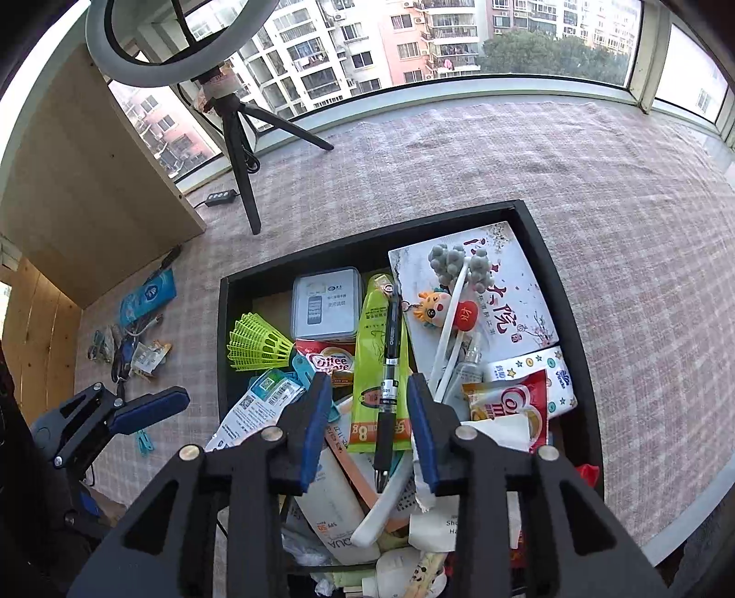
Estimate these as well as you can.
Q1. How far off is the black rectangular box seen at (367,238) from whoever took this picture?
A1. 249 mm.

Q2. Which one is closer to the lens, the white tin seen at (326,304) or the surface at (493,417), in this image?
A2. The surface at (493,417).

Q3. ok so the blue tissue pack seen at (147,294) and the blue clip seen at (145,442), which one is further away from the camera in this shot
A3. The blue tissue pack.

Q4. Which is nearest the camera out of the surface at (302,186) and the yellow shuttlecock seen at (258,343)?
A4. The yellow shuttlecock seen at (258,343).

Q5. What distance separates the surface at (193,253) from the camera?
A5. 380 mm.

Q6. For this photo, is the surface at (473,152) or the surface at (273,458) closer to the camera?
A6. The surface at (273,458).

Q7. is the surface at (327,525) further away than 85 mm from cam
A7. Yes.

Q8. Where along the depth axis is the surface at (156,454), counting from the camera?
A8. 278 mm.

